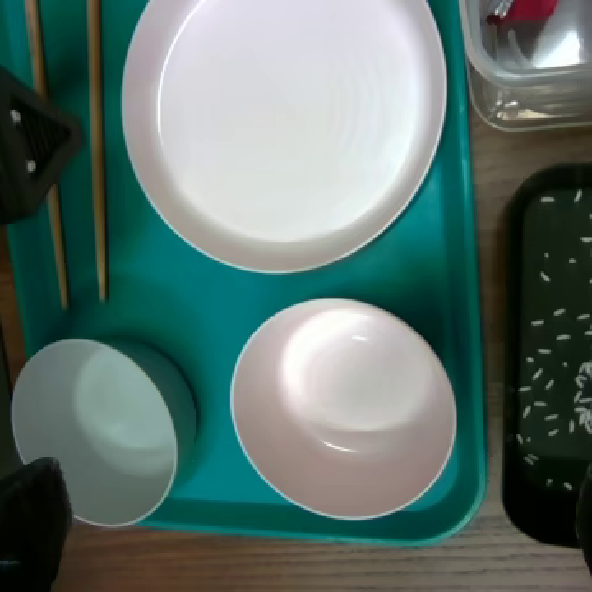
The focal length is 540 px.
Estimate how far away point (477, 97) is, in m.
0.273
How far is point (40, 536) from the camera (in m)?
0.086
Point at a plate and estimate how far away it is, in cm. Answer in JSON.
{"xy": [285, 122], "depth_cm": 30.5}
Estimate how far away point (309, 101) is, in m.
0.299
